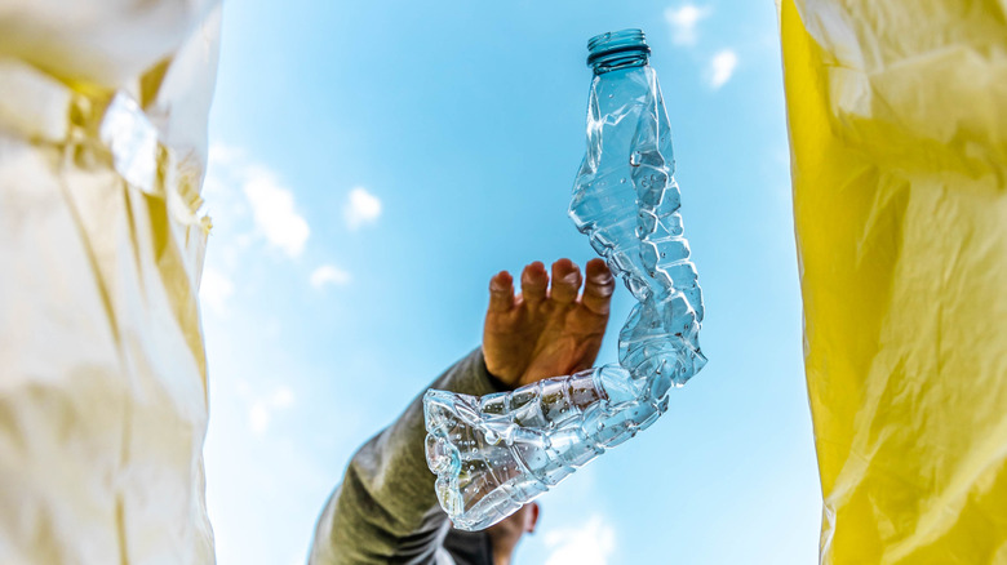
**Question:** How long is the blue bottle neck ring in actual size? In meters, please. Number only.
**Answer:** 0.028

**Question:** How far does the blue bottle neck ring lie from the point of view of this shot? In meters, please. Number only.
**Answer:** 0.522

